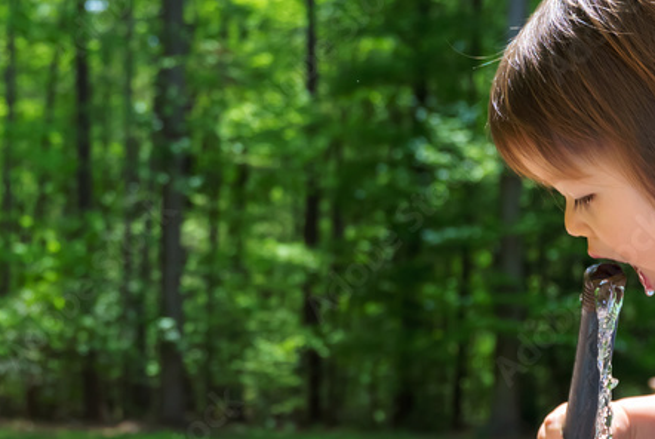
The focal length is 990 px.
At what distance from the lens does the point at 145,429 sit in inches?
378

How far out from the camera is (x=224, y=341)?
11.5 m

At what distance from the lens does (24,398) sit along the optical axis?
42.9 feet

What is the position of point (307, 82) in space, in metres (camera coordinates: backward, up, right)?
(-11.86, 1.61, -0.25)

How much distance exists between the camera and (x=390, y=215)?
10764mm

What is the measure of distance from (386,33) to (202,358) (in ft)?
13.7

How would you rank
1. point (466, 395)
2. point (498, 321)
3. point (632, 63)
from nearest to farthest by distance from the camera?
1. point (632, 63)
2. point (498, 321)
3. point (466, 395)

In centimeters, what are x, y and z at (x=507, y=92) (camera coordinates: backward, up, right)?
(-103, 13, 18)

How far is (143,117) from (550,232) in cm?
436

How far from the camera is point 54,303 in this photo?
9.55 metres

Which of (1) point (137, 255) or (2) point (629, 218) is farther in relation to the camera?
(1) point (137, 255)

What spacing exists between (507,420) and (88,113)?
5518 millimetres

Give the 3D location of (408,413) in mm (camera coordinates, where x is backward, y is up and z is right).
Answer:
(-11833, -2304, 950)

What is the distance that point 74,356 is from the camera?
11.8 metres

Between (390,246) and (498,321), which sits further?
(390,246)

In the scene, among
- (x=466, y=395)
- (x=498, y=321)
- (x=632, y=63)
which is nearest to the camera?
(x=632, y=63)

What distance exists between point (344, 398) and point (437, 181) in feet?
16.1

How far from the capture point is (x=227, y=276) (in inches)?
470

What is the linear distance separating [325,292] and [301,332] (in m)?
0.71

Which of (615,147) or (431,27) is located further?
(431,27)

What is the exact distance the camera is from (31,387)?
12.3 meters

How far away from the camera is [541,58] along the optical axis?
994 mm

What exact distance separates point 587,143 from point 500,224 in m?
8.18
